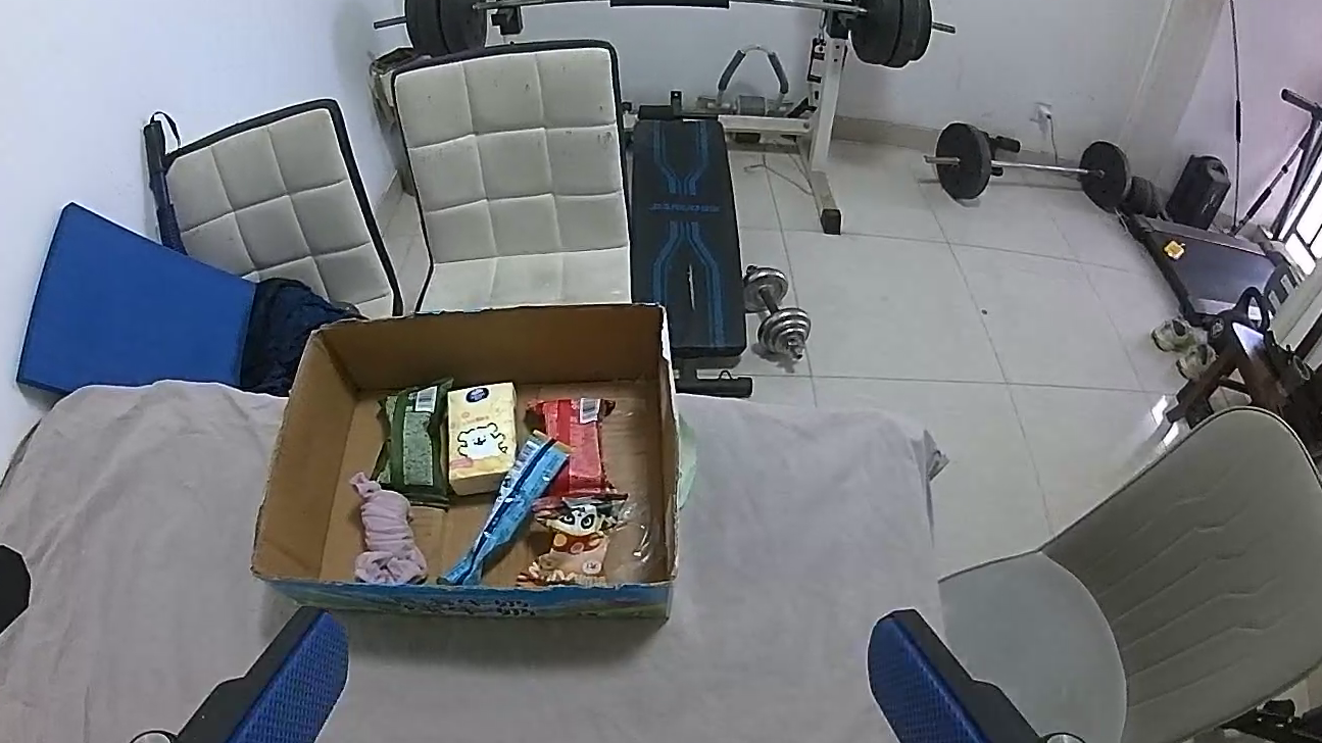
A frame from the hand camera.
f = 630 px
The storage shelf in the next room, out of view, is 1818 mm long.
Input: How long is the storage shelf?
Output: The storage shelf is 1818 mm long.
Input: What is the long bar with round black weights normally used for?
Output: Weightlifting and strength training.
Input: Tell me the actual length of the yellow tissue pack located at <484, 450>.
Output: 11.1 cm
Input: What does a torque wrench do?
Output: It tightens a fastener to a chosen torque.
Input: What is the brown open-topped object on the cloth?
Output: It is a cardboard box.
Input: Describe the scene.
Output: An open container holding several colourful packets and a soft pink item sits on a surface covered with a pale cloth. Behind it are padded white seats and gym equipment on a tiled floor. A grey chair stands to the right.
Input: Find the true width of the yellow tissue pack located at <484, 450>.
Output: 7.0 cm
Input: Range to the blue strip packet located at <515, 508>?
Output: 57.6 cm
